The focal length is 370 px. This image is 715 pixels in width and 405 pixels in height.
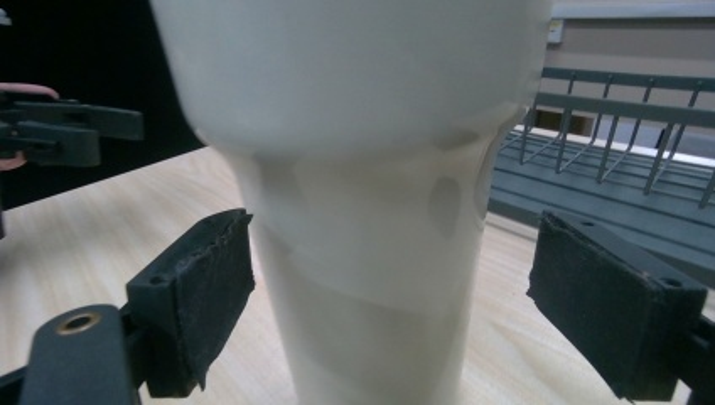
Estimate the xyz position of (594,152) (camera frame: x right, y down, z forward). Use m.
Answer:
(0.228, -0.047, 0.350)

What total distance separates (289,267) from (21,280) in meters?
0.287

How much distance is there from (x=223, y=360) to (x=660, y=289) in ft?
0.670

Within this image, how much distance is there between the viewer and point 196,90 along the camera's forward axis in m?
0.075

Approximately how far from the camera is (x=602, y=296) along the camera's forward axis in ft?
0.240

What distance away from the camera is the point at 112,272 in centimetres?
27.3

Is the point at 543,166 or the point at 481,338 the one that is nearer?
the point at 481,338

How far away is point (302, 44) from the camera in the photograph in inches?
2.41

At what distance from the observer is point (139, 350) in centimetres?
6.3

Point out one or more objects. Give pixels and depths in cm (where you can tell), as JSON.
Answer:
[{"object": "basket", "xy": [614, 159]}, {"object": "tumbler", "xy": [371, 194], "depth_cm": 8.2}]

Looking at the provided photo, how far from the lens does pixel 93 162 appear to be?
0.235m

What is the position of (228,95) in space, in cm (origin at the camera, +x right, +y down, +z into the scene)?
(-2.5, -2.0, 7.0)

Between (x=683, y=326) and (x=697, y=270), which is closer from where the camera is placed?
(x=683, y=326)

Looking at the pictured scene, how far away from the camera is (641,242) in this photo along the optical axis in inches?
9.73

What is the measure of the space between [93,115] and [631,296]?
36.6cm

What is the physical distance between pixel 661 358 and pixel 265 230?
0.081 metres

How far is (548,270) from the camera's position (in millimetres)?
89

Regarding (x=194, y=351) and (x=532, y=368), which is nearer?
(x=194, y=351)
